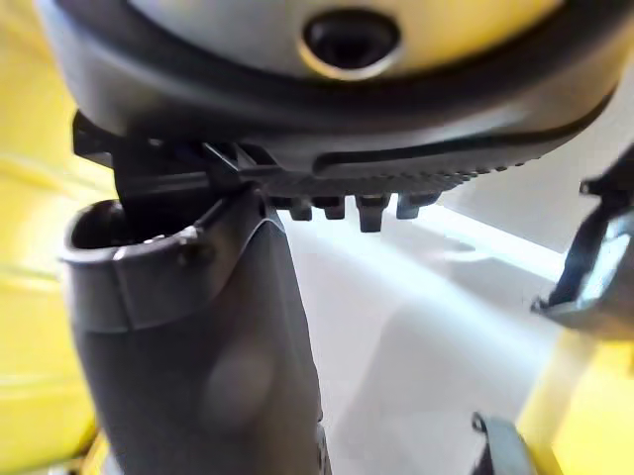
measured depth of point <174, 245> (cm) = 4.8
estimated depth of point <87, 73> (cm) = 4.9
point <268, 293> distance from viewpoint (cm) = 6.5
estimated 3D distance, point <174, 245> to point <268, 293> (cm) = 2.3
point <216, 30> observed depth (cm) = 4.5
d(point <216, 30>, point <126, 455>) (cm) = 8.3
